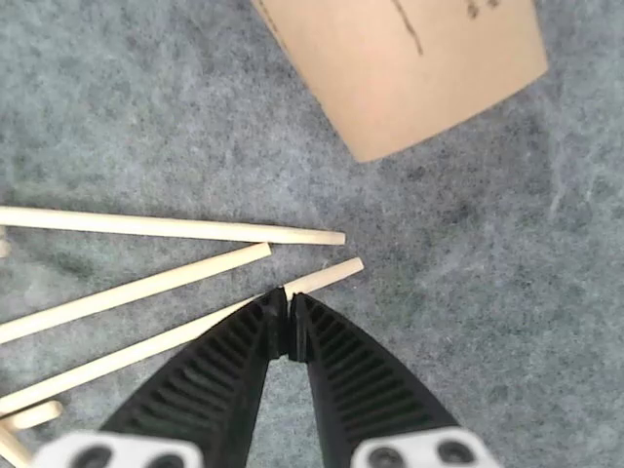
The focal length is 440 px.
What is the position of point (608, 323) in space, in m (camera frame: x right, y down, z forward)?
(0.097, 0.030, 0.149)

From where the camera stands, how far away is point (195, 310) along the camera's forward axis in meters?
0.144

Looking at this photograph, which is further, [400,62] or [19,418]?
[19,418]

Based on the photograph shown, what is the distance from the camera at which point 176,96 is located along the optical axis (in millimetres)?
139

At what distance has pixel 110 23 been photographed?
137 mm

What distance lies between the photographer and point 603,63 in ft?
0.471

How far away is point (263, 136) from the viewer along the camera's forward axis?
0.142 meters

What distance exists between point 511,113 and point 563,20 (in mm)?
34

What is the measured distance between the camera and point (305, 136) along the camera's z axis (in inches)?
5.61

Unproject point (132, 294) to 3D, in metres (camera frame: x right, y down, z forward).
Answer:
(-0.059, 0.019, 0.138)

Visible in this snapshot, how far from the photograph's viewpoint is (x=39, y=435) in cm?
14.4

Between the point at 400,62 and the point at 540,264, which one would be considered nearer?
the point at 400,62

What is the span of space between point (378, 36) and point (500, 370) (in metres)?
0.115

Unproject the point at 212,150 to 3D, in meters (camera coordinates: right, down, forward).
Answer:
(-0.035, -0.027, 0.141)

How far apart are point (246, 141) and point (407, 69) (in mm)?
66

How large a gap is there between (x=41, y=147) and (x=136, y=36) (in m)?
0.046

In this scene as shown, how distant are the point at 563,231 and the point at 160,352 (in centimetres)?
13.9

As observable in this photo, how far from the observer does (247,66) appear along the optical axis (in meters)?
0.140

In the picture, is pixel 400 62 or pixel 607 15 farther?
pixel 607 15

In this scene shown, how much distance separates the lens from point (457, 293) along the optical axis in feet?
0.481

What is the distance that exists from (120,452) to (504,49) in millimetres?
104
